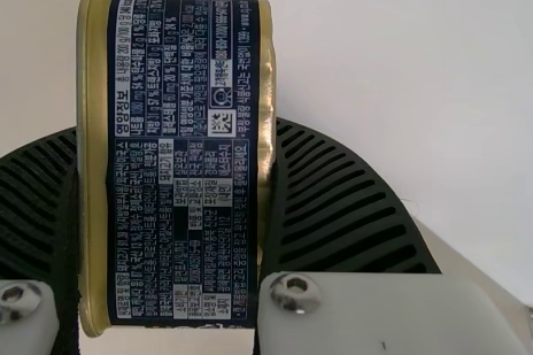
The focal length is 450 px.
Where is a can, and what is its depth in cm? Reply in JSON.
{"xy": [177, 69], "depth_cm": 10.5}
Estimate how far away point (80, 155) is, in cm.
10.5
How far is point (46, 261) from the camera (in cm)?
8.0
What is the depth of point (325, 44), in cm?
67.4
